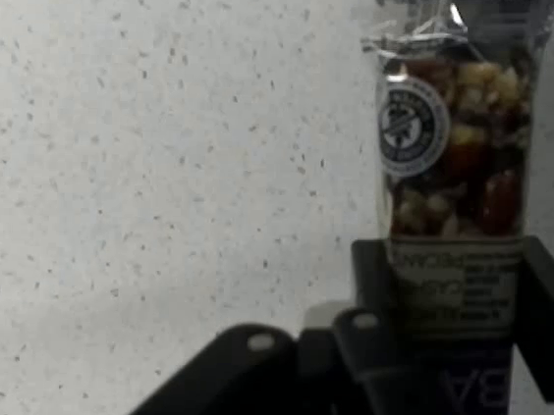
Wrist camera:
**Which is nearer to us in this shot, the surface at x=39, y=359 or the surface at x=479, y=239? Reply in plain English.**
The surface at x=479, y=239, I think.

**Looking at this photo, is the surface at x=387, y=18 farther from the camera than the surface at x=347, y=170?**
no

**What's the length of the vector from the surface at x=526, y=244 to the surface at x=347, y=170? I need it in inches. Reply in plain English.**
Best guess: 4.6 inches.

